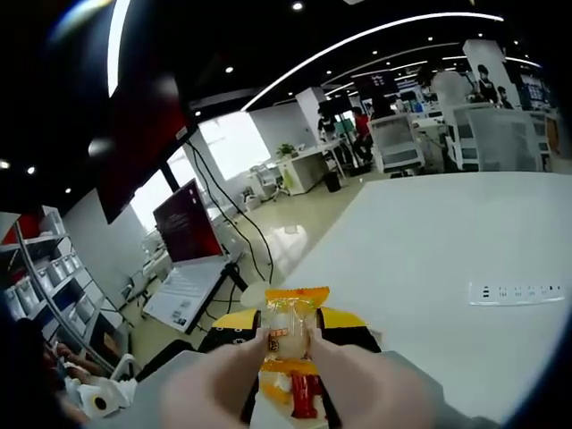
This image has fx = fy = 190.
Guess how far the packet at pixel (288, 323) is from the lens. I'd estimate 0.10 m.
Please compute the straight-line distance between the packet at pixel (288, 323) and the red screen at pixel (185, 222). Best guess: 0.53 m.
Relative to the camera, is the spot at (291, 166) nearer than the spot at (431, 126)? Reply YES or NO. NO
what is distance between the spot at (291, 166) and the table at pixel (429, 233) approx 3.40 m
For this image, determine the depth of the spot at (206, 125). Depth: 4.09 m.
